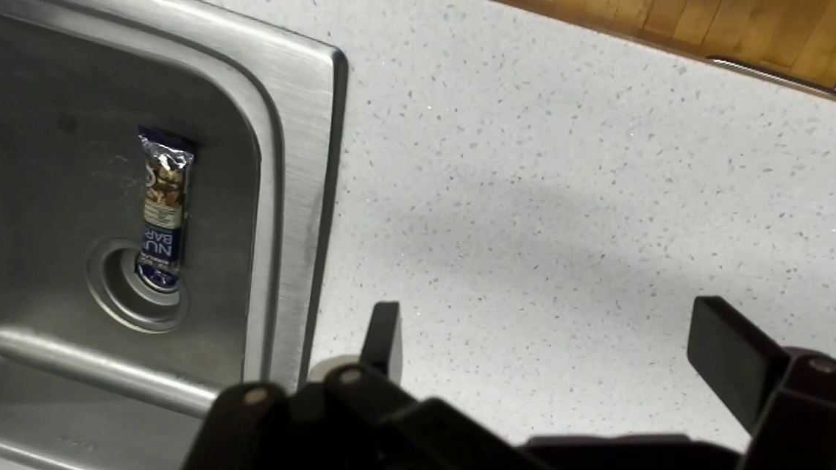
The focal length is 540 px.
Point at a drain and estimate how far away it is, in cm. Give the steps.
Position in the image: (149, 310)
Endpoints: (91, 251), (176, 324)
Span in the image = sqrt((176 - 91)**2 + (324 - 251)**2) = 112 px
Real span ~ 11.3 cm
Depth = focal length * real span / span in the image = 540 * 11.3 / 112 = 54.5 cm
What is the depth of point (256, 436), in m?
0.095
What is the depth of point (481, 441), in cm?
8.8
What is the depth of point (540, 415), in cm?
39.1
